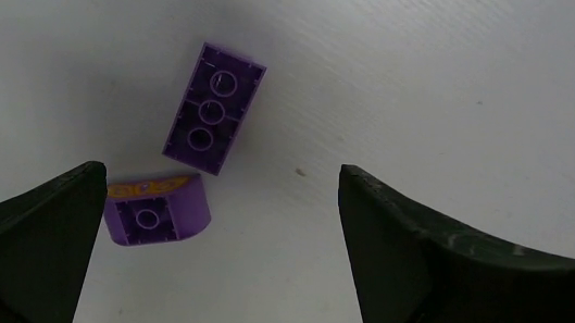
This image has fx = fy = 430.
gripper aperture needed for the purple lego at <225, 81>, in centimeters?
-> 3.0 centimetres.
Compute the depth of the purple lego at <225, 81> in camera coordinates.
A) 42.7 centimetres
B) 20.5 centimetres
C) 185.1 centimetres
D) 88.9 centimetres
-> B
